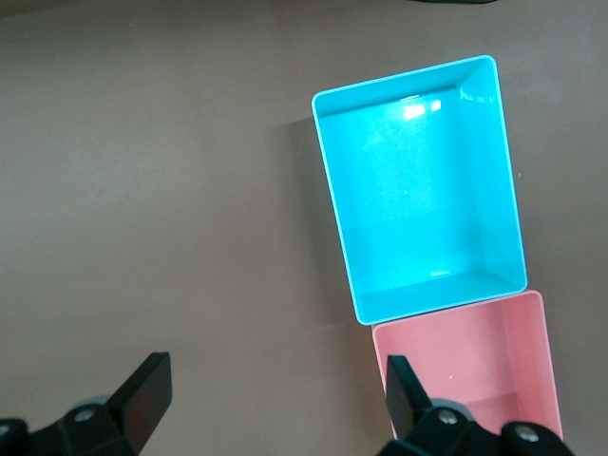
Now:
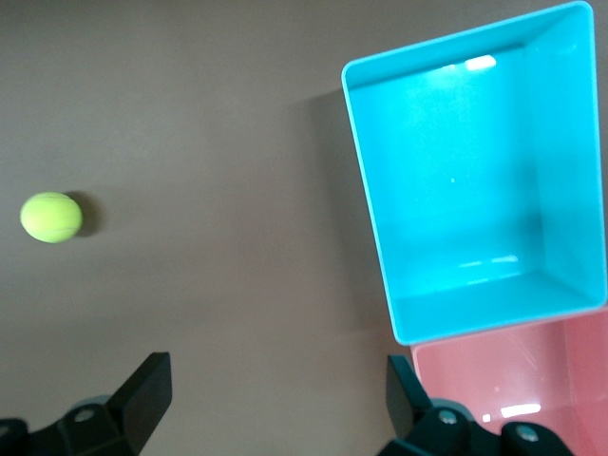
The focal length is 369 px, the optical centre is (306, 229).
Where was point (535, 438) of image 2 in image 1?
on the gripper
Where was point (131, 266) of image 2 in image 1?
[128, 264]
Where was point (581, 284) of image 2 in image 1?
[509, 276]
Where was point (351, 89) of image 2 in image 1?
[320, 117]
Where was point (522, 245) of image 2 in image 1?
[465, 248]
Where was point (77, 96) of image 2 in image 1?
[93, 116]
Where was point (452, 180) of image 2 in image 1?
[405, 193]
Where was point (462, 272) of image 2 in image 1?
[416, 271]
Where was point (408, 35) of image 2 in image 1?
[367, 76]
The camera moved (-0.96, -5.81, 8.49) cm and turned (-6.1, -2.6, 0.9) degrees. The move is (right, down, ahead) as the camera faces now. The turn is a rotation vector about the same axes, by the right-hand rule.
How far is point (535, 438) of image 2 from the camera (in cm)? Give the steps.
In image 1: it moves with the camera, so can't triangulate
Depth ≈ 9.3 cm
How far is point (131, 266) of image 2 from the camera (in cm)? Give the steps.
In image 1: (128, 264)
Lens distortion: small
Corrected for the turn = (128, 264) rotated by (6.1, 2.6, -0.9) degrees = (149, 227)
Shift in y = 227 − 266 = -39 px
Pixels from centre = 227 − 229 = -2 px
Depth = (focal length × move down − pixels from centre × move ahead) / shift = (369 × (-5.81) − (-2) × 8.49) / (-39) = (-2143.89 − (-16.98)) / (-39) = -2126.91 / (-39) = 54.5 cm
